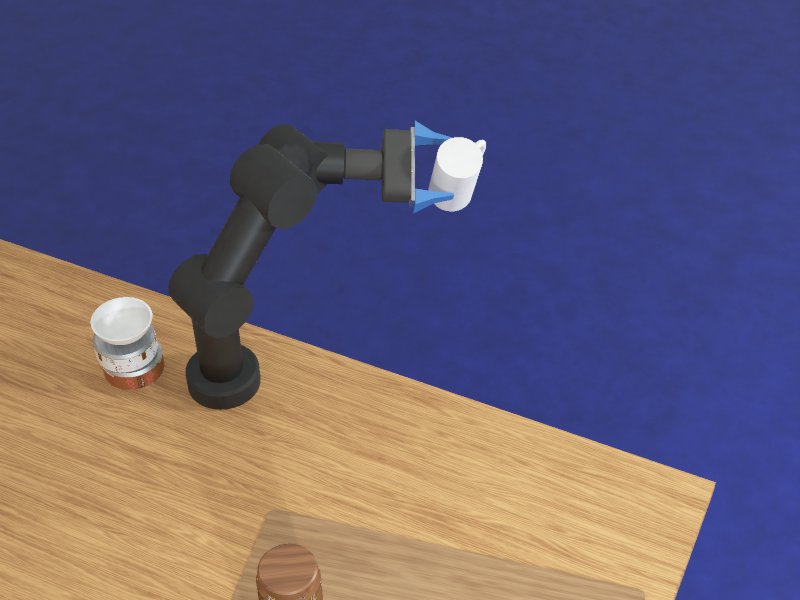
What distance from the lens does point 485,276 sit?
3170 mm

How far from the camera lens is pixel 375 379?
6.014 feet

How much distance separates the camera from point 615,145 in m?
3.524

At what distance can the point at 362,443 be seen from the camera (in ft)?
5.751

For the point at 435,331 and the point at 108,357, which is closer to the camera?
the point at 108,357

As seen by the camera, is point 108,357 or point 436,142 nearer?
point 108,357

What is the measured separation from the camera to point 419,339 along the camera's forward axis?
302.5 centimetres

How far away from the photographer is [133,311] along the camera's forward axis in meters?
1.815

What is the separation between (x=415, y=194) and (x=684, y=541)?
60.4 centimetres

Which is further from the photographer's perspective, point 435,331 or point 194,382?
point 435,331

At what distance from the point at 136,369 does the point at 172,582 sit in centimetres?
32.6

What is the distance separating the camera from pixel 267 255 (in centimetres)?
322.8

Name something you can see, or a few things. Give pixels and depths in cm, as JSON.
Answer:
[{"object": "jar", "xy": [288, 574], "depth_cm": 143.0}, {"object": "bowl", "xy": [121, 320], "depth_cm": 181.4}]

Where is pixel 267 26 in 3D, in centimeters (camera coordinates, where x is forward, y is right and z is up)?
(393.8, -39.8, 82.2)

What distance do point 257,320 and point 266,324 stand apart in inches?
1.01

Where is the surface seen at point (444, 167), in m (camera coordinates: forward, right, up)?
(1.839, 0.062, 0.186)

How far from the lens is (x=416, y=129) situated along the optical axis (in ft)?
6.240

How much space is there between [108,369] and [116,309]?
3.32 inches
